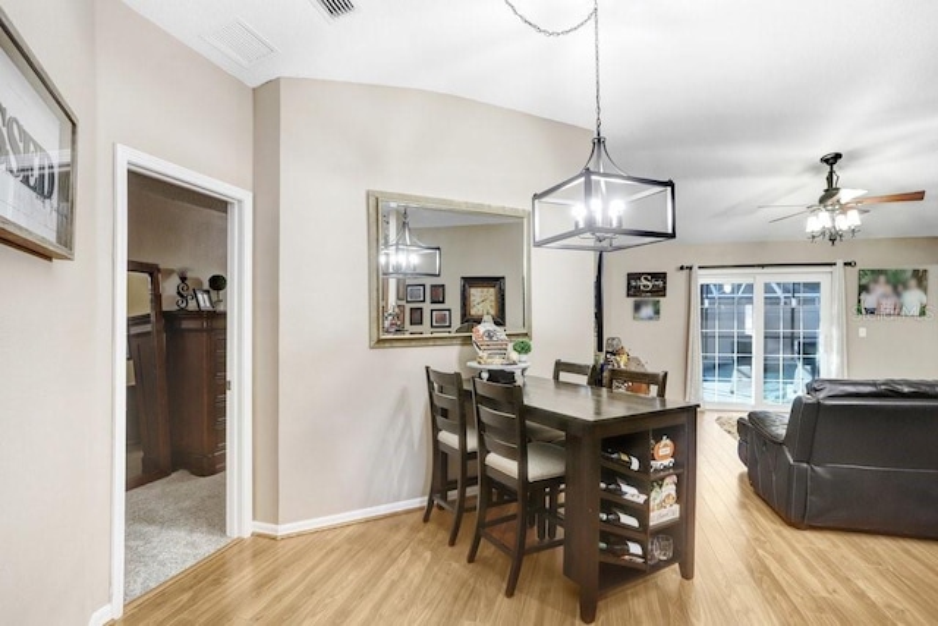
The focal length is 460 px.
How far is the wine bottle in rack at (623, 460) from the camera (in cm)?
199.1
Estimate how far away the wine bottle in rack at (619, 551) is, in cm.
199.0
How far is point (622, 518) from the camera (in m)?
2.00
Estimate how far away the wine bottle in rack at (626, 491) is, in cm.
199.9
